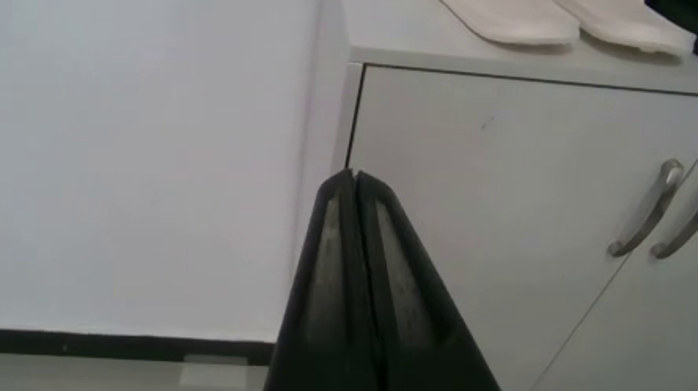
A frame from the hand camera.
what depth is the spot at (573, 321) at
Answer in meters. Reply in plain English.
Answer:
From the lens, the spot at (573, 321) is about 0.34 m away.
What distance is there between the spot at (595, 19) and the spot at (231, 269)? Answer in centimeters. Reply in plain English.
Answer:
Measured point to point, the spot at (595, 19) and the spot at (231, 269) are 43 cm apart.
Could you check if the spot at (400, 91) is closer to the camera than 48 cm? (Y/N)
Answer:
Y
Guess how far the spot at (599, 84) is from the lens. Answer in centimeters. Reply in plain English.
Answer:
The camera is separated from the spot at (599, 84) by 23 cm.
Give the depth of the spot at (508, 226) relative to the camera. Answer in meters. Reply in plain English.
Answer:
The depth of the spot at (508, 226) is 0.28 m.
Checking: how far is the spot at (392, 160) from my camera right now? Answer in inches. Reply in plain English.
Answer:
The camera is separated from the spot at (392, 160) by 10 in.
